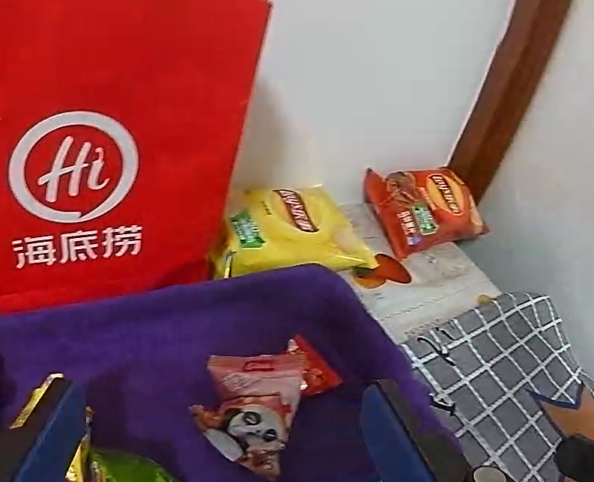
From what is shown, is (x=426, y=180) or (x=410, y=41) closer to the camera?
(x=410, y=41)

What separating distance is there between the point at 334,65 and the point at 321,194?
0.151 metres

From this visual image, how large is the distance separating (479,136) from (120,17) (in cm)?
57.3

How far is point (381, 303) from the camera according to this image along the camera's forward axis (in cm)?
48.2

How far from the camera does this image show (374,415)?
0.346ft

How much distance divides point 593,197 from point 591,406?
0.280 meters

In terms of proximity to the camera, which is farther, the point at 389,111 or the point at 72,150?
the point at 389,111

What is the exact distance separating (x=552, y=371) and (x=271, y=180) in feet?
1.315

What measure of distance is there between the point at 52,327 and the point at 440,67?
53.1 cm

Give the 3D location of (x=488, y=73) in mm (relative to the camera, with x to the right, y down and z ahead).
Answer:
(289, -244, 606)

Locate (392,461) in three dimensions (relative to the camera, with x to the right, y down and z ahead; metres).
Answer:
(0.023, 0.048, 0.093)

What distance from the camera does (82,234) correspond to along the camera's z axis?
29.8cm

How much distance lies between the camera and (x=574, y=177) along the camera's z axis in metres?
0.567

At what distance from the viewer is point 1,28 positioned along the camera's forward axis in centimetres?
18.1

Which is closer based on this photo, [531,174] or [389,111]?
[389,111]

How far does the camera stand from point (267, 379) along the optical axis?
11.66 inches

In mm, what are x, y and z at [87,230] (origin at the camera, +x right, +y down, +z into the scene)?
(-145, -8, 298)

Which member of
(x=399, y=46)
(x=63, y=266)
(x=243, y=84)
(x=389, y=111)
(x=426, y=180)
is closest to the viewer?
(x=243, y=84)

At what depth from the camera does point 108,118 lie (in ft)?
0.829

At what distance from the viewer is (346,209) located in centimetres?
61.6

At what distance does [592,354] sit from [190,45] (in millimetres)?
657

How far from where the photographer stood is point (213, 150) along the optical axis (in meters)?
0.305

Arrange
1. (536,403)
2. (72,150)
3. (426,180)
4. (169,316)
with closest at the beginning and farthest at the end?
(72,150)
(169,316)
(536,403)
(426,180)
